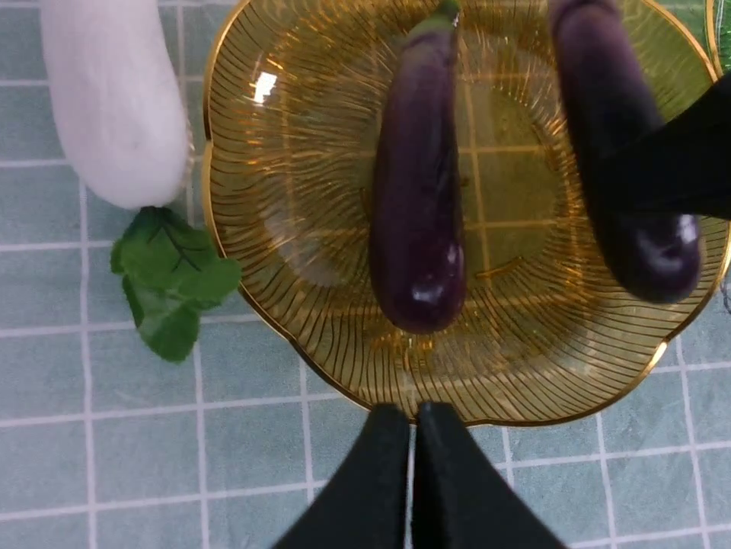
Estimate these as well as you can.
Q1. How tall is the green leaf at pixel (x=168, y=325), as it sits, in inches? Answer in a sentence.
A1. It's 1.5 inches tall.

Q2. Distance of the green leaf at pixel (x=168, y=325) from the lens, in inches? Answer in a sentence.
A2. It's about 11.4 inches away.

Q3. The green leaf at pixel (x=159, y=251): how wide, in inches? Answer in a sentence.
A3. It measures about 1.2 inches.

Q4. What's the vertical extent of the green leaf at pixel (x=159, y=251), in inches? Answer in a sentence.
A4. It stands 1.9 inches high.

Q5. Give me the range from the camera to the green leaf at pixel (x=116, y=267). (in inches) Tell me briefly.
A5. About 11.7 inches from the camera.

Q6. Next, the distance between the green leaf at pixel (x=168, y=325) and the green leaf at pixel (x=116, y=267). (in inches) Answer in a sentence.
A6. That's roughly 1.4 inches.

